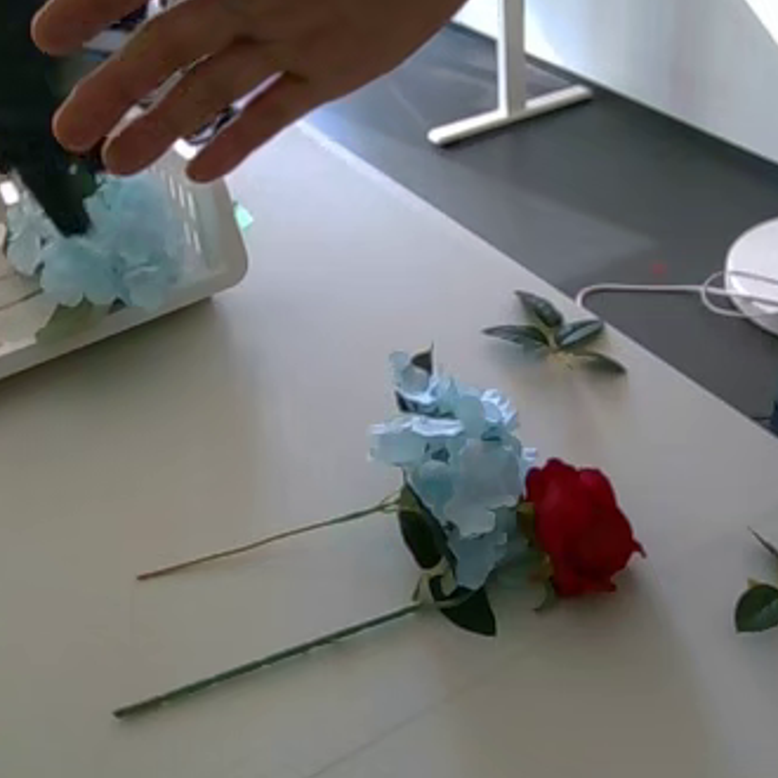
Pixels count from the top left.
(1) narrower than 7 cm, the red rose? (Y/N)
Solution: Y
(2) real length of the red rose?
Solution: 8.8 cm.
